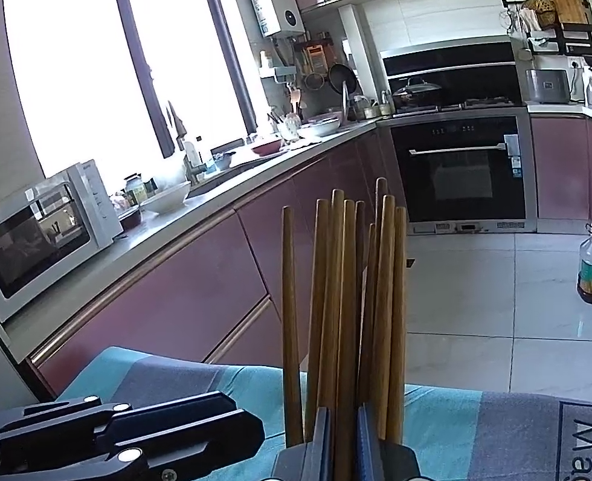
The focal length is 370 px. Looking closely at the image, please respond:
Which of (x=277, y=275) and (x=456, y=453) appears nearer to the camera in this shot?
(x=456, y=453)

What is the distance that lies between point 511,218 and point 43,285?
230.7 centimetres

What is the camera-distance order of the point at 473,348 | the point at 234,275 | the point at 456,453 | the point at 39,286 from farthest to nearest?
the point at 473,348
the point at 234,275
the point at 39,286
the point at 456,453

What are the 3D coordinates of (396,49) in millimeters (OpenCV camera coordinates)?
(653, -1414, 2363)

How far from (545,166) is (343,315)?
7.196ft

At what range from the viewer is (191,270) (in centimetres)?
95.9

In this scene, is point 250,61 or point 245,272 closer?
point 245,272

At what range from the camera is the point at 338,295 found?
135 millimetres

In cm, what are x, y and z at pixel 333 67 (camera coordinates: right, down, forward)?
(24.0, -132.9, 260.3)

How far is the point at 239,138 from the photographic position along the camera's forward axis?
2.308 metres

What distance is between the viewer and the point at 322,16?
8.288 ft

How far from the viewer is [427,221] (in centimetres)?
231.3

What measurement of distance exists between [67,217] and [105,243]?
134 mm

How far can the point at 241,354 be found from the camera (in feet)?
3.545

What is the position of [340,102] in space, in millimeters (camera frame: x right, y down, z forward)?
(297, -1042, 2626)

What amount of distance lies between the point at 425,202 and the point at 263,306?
4.882ft

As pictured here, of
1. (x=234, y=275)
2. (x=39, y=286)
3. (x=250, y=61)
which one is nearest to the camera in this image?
(x=39, y=286)

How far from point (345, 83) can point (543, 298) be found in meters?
1.874

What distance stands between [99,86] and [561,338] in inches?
88.99

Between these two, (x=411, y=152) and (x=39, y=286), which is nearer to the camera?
(x=39, y=286)

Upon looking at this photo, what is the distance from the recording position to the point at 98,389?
44.0cm

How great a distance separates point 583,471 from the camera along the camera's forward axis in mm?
150

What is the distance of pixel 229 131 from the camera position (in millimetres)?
2266
